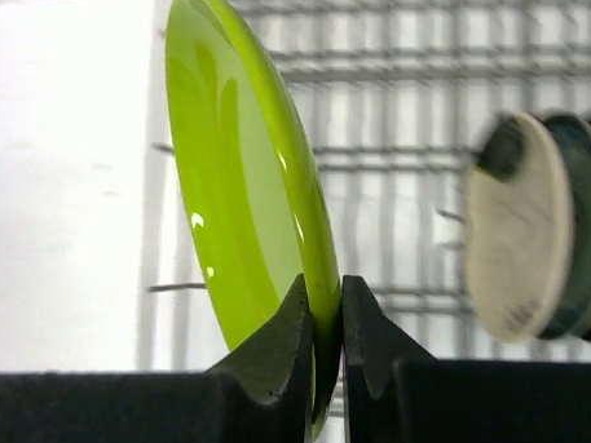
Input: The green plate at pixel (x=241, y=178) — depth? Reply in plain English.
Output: The green plate at pixel (x=241, y=178) sits 7.8 inches from the camera.
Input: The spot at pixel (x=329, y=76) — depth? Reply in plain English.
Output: The spot at pixel (x=329, y=76) sits 18.2 inches from the camera.
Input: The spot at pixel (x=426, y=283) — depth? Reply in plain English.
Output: The spot at pixel (x=426, y=283) sits 16.5 inches from the camera.
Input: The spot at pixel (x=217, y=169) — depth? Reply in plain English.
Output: The spot at pixel (x=217, y=169) sits 8.2 inches from the camera.
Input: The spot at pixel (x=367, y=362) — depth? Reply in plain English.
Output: The spot at pixel (x=367, y=362) sits 3.2 inches from the camera.
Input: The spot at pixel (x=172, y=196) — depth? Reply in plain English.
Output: The spot at pixel (x=172, y=196) sits 19.4 inches from the camera.
